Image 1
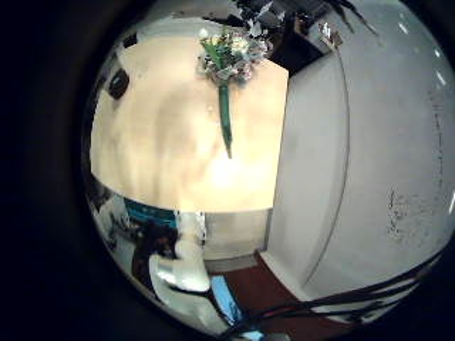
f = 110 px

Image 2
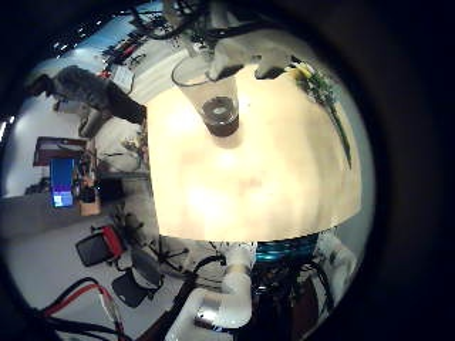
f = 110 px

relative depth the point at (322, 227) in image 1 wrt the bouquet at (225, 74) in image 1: 37 cm
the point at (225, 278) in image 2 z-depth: 26 cm
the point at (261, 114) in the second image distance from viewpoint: 28 cm
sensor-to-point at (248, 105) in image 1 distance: 42 cm
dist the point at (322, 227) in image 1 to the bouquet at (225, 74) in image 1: 106 cm
